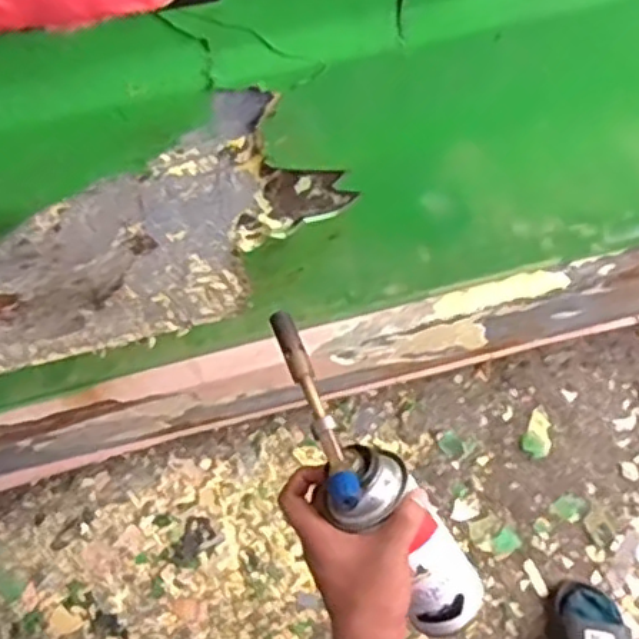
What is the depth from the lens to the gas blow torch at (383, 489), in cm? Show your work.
Edges: (269, 323), (484, 598)
True span across the view: about 24.7 cm
Span in pixels = sqrt((484 - 269)^2 + (598 - 323)^2) = 349 px
Focal length: about 840 px
Distance from the camera = focal length * true span / span in pixels = 840 * 24.7 / 349 = 59.4 cm
